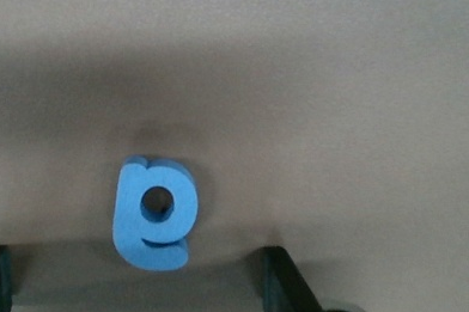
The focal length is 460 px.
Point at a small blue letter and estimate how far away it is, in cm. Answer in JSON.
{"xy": [148, 238], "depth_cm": 13.4}
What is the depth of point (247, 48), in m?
0.129
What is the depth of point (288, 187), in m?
0.138
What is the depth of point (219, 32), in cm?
12.9
